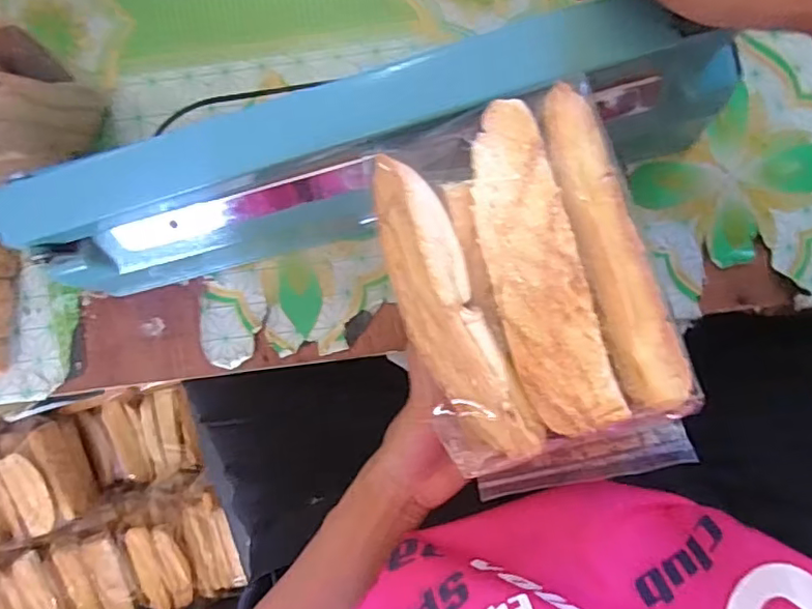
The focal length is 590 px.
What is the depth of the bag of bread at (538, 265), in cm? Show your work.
Edge pixels: (493, 101), (616, 477)
Real size ≈ 17.3 cm
Size in pixels = √((616 - 493)² + (477 - 101)²) = 396 px
Distance = focal length · real size / size in pixels = 590 · 17.3 / 396 = 25.8 cm
